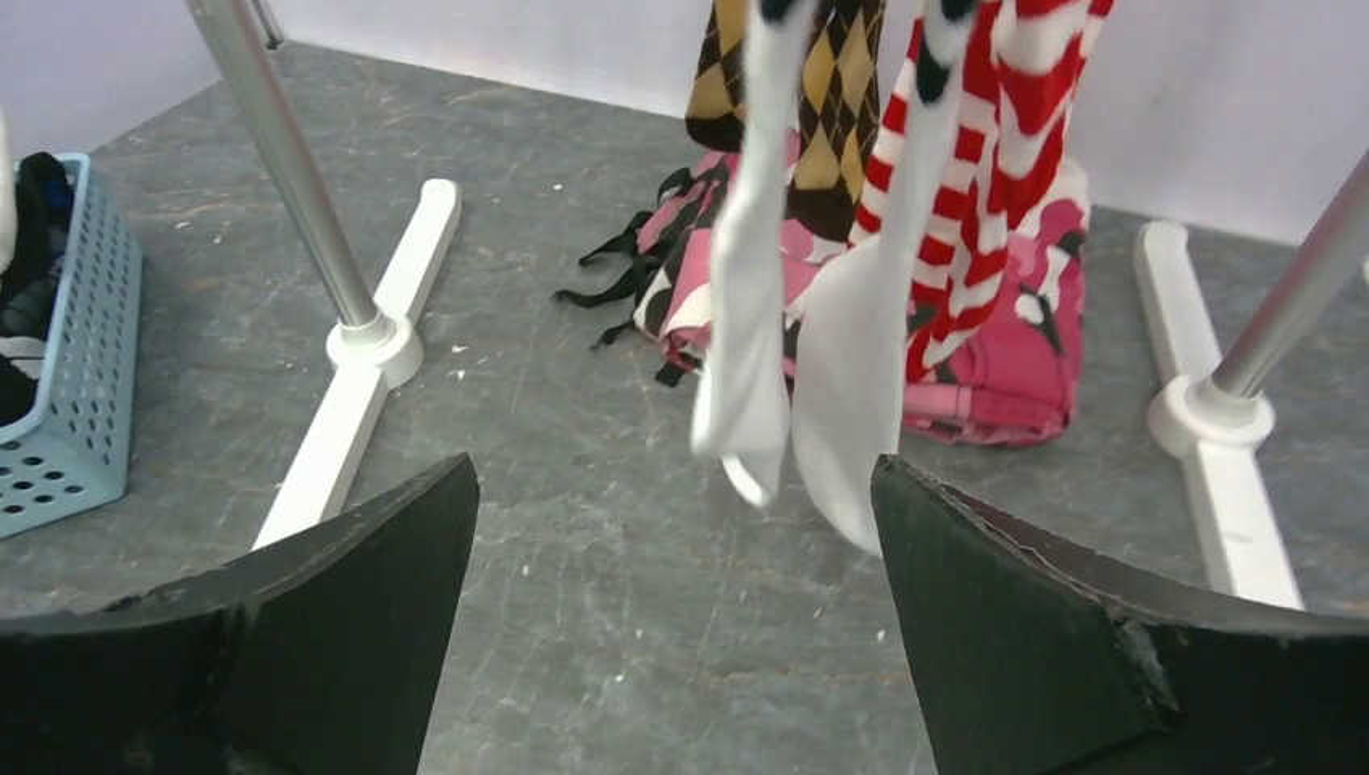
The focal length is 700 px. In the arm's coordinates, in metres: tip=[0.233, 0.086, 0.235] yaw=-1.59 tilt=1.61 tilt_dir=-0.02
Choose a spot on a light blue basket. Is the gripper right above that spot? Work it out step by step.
Light blue basket: at (63, 448)
Spot straight below the gripper: (693, 754)
Offset right in the picture ≈ -0.335 m
Offset up in the picture ≈ 0.137 m
Picture right, in the arm's axes = (cos(yaw), sin(yaw)) = (cos(-1.59), sin(-1.59)) = (-0.019, -1.000)
Picture up, in the arm's axes = (-sin(yaw), cos(yaw)) = (1.000, -0.019)
Move = offset right × picture right + offset up × picture up = -0.335 × (-0.019, -1.000) + 0.137 × (1.000, -0.019) = (0.143, 0.332) m
Goal = tip + move = (0.233, 0.086) + (0.143, 0.332) = (0.376, 0.418) m
Distance to move = √(0.143² + 0.332²) = 0.361 m
Lined up (within 0.02 m)? 0.361 ≥ 0.02, so no
